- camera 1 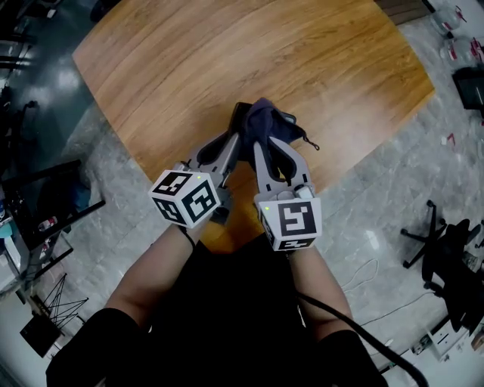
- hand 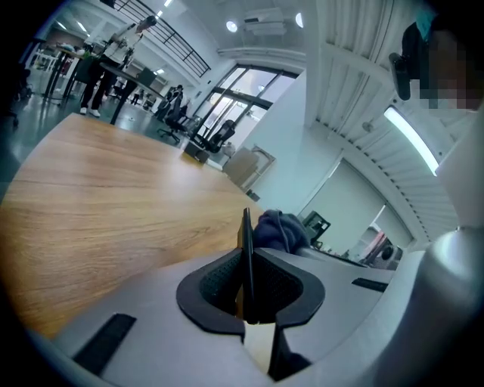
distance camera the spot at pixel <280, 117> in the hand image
Approx. 2.74 m
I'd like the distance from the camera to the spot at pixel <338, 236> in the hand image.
Approx. 2.29 m
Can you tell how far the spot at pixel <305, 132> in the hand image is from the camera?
Approx. 2.52 m
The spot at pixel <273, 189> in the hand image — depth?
Approx. 2.77 m
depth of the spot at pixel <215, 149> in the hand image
Approx. 2.41 m
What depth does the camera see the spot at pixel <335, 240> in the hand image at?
Approx. 2.31 m
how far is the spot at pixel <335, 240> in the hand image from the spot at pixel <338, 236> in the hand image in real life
Approx. 0.11 m
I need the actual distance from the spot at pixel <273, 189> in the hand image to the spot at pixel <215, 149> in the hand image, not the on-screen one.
Approx. 1.64 m
